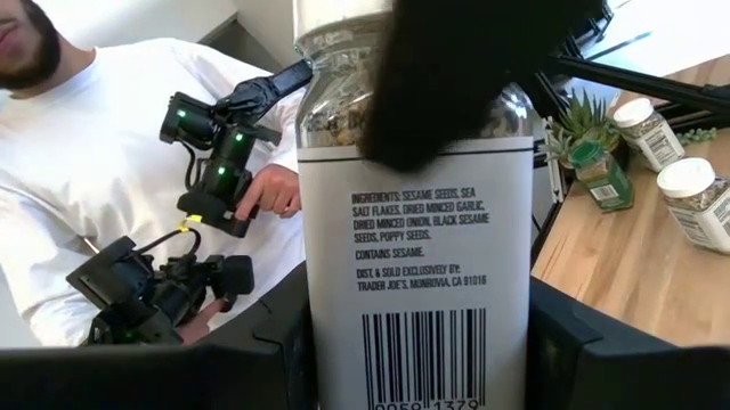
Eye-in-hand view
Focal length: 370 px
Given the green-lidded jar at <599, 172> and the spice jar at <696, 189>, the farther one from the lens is the green-lidded jar.
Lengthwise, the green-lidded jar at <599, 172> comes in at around 11.2 centimeters.
